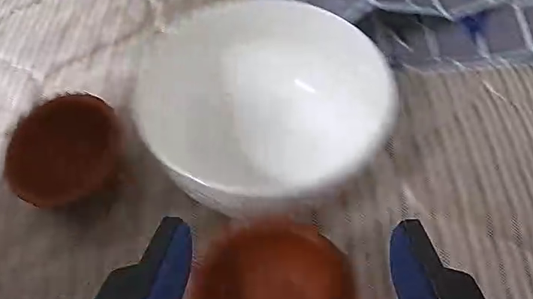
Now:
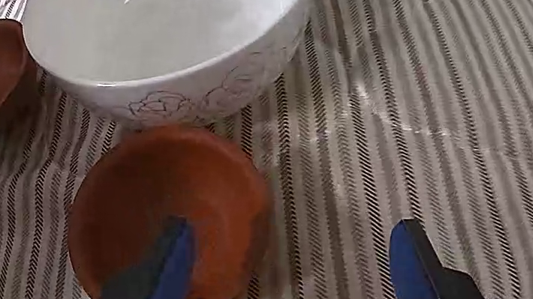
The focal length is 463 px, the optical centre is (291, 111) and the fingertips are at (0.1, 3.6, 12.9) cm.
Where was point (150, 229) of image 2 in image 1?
out of view
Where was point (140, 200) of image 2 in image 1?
[242, 288]
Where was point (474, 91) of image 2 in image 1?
[491, 189]
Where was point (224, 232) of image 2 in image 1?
out of view
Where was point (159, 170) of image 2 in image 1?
[258, 262]
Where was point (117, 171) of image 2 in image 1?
[220, 261]
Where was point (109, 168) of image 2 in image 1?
[213, 258]
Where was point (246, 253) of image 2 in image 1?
out of view
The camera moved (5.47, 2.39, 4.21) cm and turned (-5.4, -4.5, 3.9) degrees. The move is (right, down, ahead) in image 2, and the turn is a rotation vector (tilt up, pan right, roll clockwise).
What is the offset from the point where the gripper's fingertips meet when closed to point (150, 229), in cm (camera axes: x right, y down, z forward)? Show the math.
Match in image 1: out of view, so can't triangulate
Depth ≈ 16.5 cm
Right of the camera ≈ -5.3 cm
Down from the camera ≈ 4.5 cm
From the fingertips = (right, down, depth) − fingertips = (-5.3, 4.5, 16.5) − (0.1, 3.6, 12.9) = (-5.4, 0.9, 3.6) cm
Would closing now pinch that exact spot? no
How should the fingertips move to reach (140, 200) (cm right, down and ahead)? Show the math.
Match in image 1: (242, 288)
Lens distortion: small
Corrected for the turn = (242, 288) rotated by (5.4, 4.5, -3.9) degrees = (290, 241)
Parallax in x = 290 − 140 = 150 px
Pixels from centre = 290 − 291 = -1 px
Depth = (focal length × move right − pixels from centre × move ahead) ÷ parallax = (463 × 5.47 − (-1) × 4.21) ÷ 150 = (2532.61 − (-4.21)) ÷ 150 = 2536.82 ÷ 150 = 16.9 cm
Right of the camera ≈ -5.8 cm
Down from the camera ≈ 3.4 cm
From the fingertips = (right, down, depth) − fingertips = (-5.8, 3.4, 16.9) − (0.1, 3.6, 12.9) = (-5.9, -0.2, 4.0) cm
Would closing now pinch that exact spot? no
